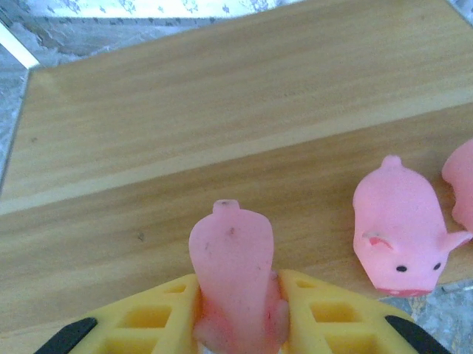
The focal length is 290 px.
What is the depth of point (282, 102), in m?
0.164
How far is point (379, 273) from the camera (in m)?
0.101
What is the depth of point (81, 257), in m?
0.137
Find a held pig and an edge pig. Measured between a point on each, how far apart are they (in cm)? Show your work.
Held pig: at (231, 258), depth ≈ 7.5 cm
Edge pig: at (462, 181), depth ≈ 11.1 cm
Difference in the image plane ≈ 9.1 cm
Depth difference = 11.1 − 7.5 = 3.6 cm
Straight-line distance = √(difference in the image plane² + depth difference²) = √(9.1² + 3.6²) = 9.8 cm
